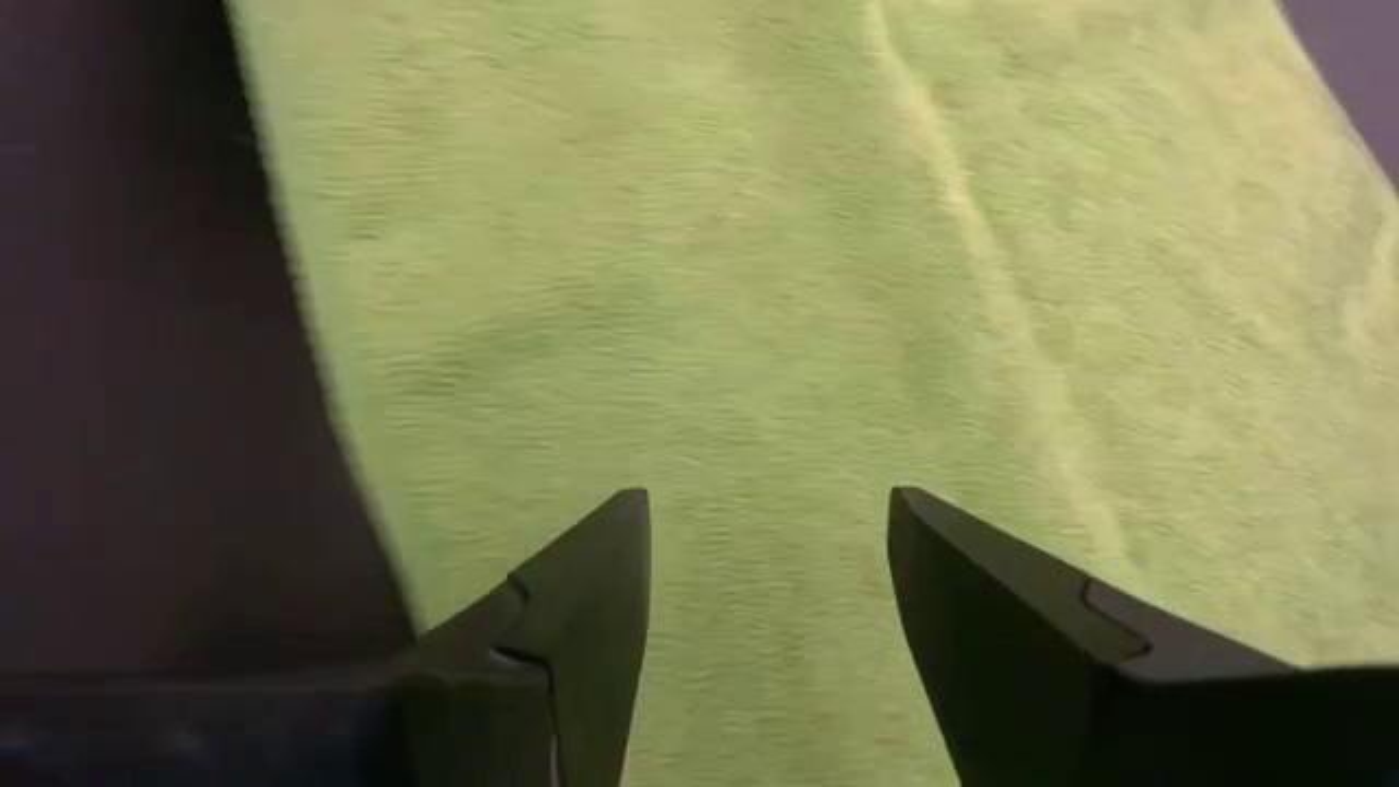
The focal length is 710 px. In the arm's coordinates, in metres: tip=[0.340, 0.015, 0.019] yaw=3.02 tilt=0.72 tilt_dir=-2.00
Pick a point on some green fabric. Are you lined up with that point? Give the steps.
Green fabric: pixel (766, 259)
Where the gripper would land, going straight down: (723, 536)
Error right in the image ≈ 0.011 m
Error up in the image ≈ 0.060 m
Image right, in the arm's axes = (cos(yaw), sin(yaw)) = (cos(3.02), sin(3.02)) = (-0.993, 0.121)
Image up, in the arm's axes = (-sin(yaw), cos(yaw)) = (-0.121, -0.993)
Move = error right * image right + error up * image up = 0.011 * (-0.993, 0.121) + 0.060 * (-0.121, -0.993) = (-0.018, -0.058) m
Target = tip + move = (0.340, 0.015) + (-0.018, -0.058) = (0.322, -0.043) m
Distance to move = sqrt((-0.018)^2 + (-0.058)^2) = 0.061 m
Lined up (within 0.02 m)? 0.061 >= 0.02, so no
